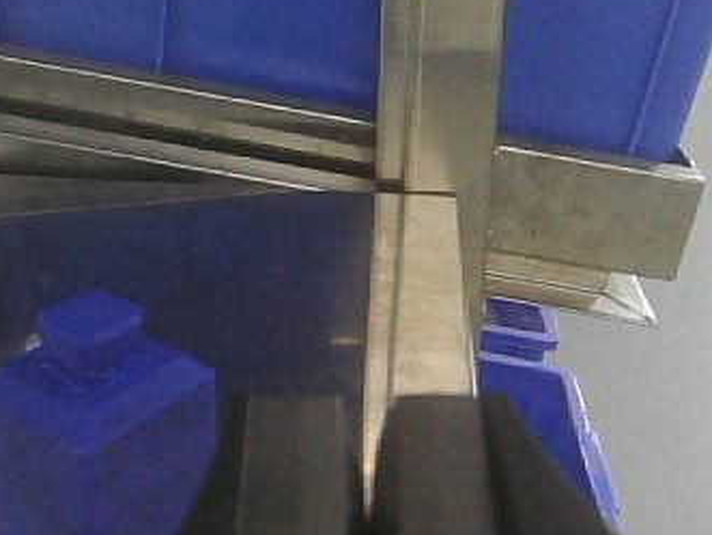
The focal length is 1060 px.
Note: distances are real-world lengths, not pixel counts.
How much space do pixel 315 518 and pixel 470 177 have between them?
0.479 m

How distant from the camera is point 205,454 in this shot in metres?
0.283

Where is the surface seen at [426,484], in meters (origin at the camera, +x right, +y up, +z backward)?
(0.007, -0.020, -0.102)

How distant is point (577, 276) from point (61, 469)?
1.470ft

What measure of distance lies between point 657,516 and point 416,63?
1.160 meters

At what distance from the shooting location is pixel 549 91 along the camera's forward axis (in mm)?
611

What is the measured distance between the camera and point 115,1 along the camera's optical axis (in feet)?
1.983

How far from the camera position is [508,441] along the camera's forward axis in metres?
0.108

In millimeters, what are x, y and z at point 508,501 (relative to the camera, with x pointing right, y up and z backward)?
(14, -21, -97)

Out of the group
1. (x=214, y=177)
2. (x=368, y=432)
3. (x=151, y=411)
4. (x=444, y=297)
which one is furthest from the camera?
(x=214, y=177)

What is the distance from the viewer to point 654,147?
62.1cm

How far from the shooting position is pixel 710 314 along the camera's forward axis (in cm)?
207.3

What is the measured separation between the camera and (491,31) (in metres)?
0.528

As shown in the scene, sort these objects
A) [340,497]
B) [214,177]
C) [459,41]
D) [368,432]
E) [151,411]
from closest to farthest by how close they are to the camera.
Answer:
1. [340,497]
2. [151,411]
3. [368,432]
4. [459,41]
5. [214,177]

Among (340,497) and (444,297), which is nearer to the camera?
(340,497)

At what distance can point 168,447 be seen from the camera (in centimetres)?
27.0

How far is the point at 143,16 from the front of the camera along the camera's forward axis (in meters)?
0.607

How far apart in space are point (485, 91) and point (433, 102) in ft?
0.089

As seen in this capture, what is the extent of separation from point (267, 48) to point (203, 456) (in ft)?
1.223

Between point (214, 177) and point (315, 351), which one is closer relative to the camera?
point (315, 351)

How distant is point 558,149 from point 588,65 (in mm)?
51

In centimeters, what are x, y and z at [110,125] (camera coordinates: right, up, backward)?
(-14.1, 8.2, -60.9)

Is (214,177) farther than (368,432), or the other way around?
(214,177)
